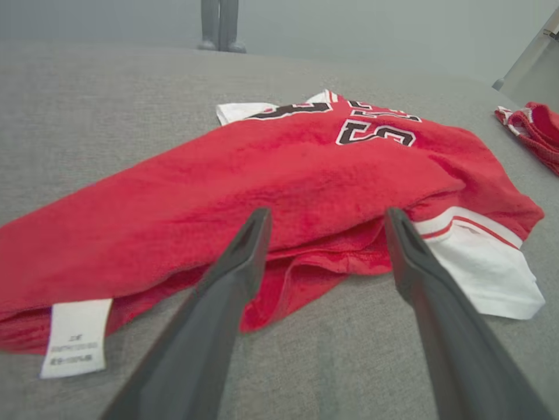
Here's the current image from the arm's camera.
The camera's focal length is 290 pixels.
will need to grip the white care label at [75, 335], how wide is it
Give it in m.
About 0.024 m.

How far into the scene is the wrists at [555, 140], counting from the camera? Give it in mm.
It's 390 mm away.

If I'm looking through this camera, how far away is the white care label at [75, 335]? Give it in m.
Roughly 0.121 m.

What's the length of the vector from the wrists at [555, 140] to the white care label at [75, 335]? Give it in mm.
Roughly 536 mm in a straight line.

